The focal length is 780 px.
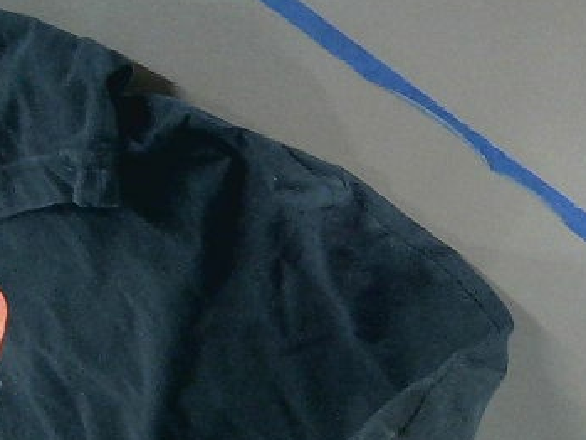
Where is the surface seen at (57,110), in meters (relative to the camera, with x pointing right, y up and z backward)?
(-0.103, 0.048, -0.348)

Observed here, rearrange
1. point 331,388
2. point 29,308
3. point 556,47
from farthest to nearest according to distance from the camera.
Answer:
point 29,308 > point 331,388 > point 556,47

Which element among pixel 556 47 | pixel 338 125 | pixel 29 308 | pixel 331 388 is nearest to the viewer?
pixel 556 47

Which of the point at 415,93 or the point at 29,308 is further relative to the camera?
the point at 29,308

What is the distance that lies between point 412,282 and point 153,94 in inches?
5.58

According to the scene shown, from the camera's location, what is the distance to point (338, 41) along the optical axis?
0.328 m

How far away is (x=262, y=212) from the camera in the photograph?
1.156ft

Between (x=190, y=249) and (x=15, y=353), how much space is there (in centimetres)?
11.8

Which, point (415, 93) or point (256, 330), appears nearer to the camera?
point (415, 93)

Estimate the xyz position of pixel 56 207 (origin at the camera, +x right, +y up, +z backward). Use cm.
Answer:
(-11.3, 0.6, -37.4)

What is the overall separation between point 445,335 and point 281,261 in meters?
0.082

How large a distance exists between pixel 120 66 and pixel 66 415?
18.7 cm

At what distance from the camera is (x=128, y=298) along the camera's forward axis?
378mm

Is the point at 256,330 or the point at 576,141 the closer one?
the point at 576,141

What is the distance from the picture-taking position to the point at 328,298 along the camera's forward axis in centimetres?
35.5

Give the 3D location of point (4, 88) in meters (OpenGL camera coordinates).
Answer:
(-0.128, 0.058, -0.351)

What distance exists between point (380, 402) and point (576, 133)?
0.150 meters

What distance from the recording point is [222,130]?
343mm

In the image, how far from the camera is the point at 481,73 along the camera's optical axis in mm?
319

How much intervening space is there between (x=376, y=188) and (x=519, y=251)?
0.222 feet

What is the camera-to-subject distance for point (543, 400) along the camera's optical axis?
35.1 cm

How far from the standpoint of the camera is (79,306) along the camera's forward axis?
38.6 centimetres

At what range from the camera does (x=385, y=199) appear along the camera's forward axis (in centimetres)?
34.2
